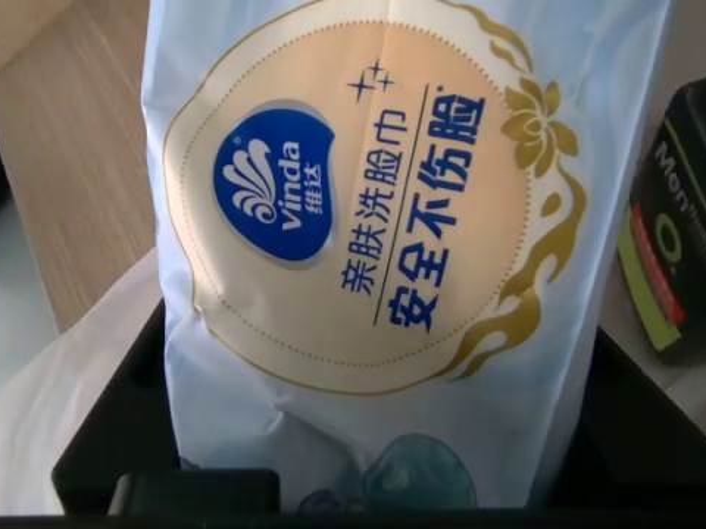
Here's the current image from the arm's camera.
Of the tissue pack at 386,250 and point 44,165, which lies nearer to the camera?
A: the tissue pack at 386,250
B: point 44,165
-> A
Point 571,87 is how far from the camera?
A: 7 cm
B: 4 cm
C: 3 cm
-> A
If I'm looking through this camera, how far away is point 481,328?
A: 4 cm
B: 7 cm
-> B
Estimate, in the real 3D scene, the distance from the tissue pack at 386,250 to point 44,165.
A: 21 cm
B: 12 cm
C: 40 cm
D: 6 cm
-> C
